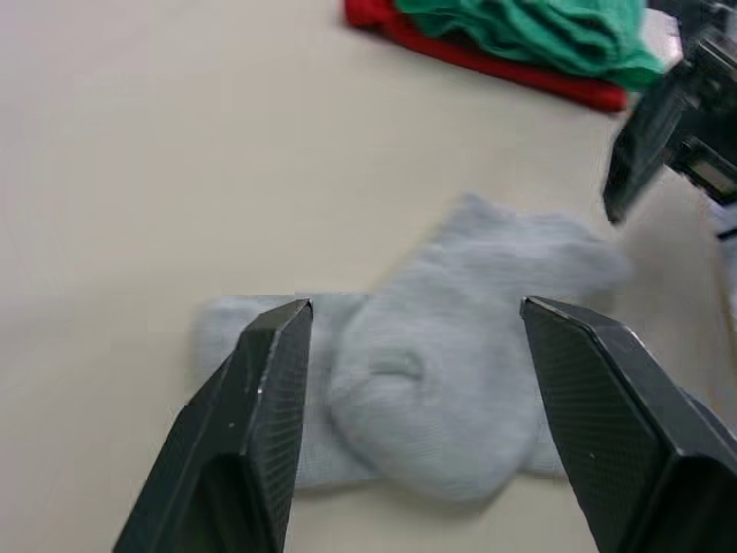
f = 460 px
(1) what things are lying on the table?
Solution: grey, green and red cloths
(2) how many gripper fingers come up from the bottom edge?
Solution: two
(3) How far does the camera sit from the surface at column 411, row 456 in mm? Answer in a sentence.
Solution: The camera is 154mm from the surface at column 411, row 456.
(4) In terms of depth, which comes first from the camera: the surface at column 498, row 463 or the surface at column 654, row 116? Answer in a sentence.
Solution: The surface at column 498, row 463 is nearer.
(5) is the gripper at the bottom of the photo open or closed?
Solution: it's open.
(6) Checking: how far is the surface at column 440, row 509 from my camera right now in mm? Tell me briefly.
Solution: Close to 146mm.
